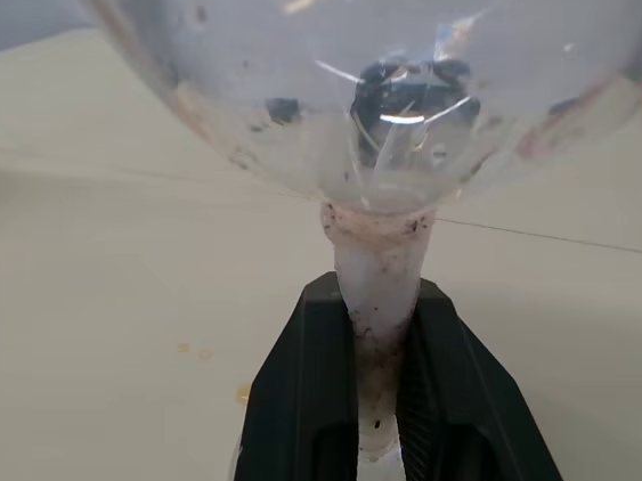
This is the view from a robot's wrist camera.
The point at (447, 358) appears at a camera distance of 0.066 m.
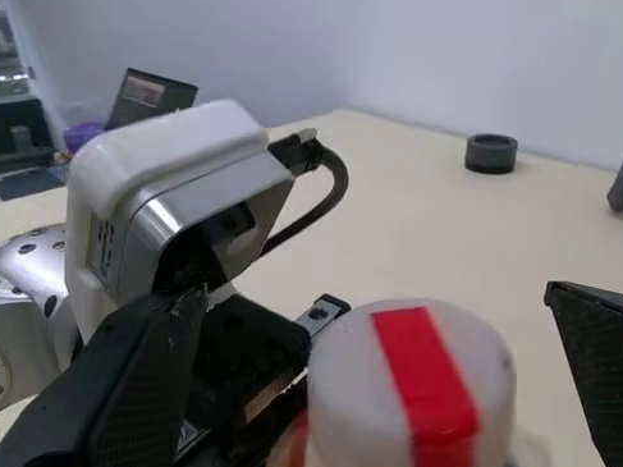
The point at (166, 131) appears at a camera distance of 0.116 m.
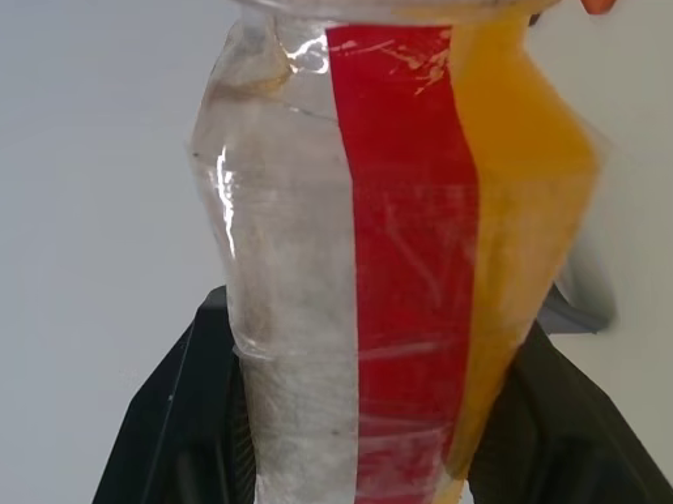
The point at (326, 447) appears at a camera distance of 0.070 m.
